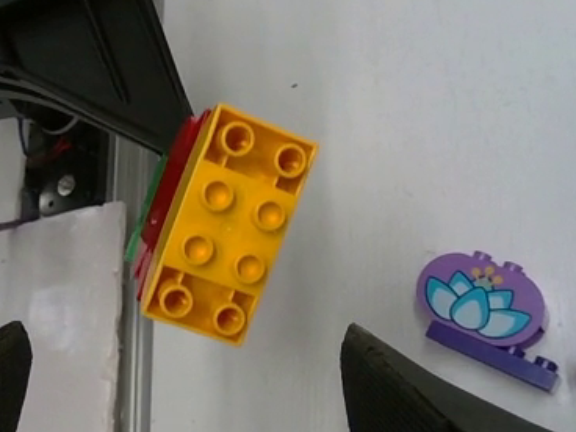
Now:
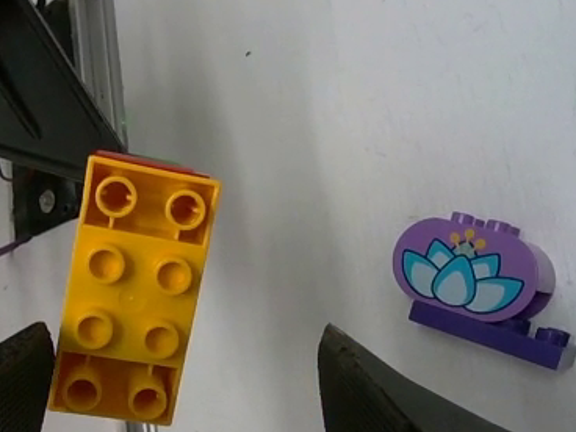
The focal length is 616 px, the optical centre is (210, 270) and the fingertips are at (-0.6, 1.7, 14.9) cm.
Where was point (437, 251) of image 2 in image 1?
[459, 281]
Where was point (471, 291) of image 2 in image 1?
[485, 319]
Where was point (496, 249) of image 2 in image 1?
[511, 286]
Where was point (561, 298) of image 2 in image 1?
[552, 336]
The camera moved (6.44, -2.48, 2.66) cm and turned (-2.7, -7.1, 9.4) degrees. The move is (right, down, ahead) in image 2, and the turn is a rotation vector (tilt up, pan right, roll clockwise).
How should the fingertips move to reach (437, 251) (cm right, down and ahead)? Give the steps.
In image 1: (459, 281)
Lens distortion: small
With the camera's turn undone = (459, 281) rotated by (2.7, 7.1, -9.4) degrees = (549, 202)
Disparity in x = 549 - 437 = 112 px
Pixels from centre = 549 - 210 = 339 px
Depth = (focal length * move right - pixels from centre * move ahead) / disparity = (616 * 6.44 - 339 * 2.66) / 112 = (3967.04 - 901.74) / 112 = 3065.3 / 112 = 27.4 cm
Right of the camera = (x - centre x) * depth / focal length = (437 - 210) * 27.4 / 616 = 10.1 cm
Down from the camera = (y - centre y) * depth / focal length = (251 - 270) * 27.4 / 616 = -0.8 cm
From the fingertips = (right, down, depth) - fingertips = (10.1, -0.8, 27.4) - (-0.6, 1.7, 14.9) = (10.7, -2.5, 12.5) cm
Between the fingers? no
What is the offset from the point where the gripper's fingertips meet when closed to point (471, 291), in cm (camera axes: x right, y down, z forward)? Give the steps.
In image 1: (485, 319)
Lens distortion: small
With the camera's turn undone = (485, 319) rotated by (2.7, 7.1, -9.4) degrees = (584, 237)
Disparity in x = 584 - 471 = 113 px
Pixels from centre = 584 - 210 = 374 px
Depth = (focal length * move right - pixels from centre * move ahead) / disparity = (616 * 6.44 - 374 * 2.66) / 113 = (3967.04 - 994.84) / 113 = 2972.2 / 113 = 26.3 cm
Right of the camera = (x - centre x) * depth / focal length = (471 - 210) * 26.3 / 616 = 11.1 cm
Down from the camera = (y - centre y) * depth / focal length = (291 - 270) * 26.3 / 616 = 0.9 cm
From the fingertips = (right, down, depth) - fingertips = (11.1, 0.9, 26.3) - (-0.6, 1.7, 14.9) = (11.7, -0.8, 11.4) cm
Between the fingers? no
